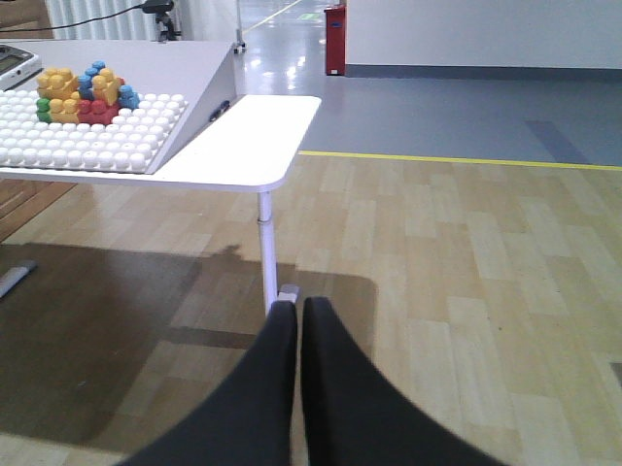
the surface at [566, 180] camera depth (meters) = 2.345
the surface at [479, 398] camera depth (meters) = 1.218
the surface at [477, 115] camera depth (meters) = 3.276
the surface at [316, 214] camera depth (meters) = 2.088
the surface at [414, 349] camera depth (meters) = 1.366
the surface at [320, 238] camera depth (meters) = 1.904
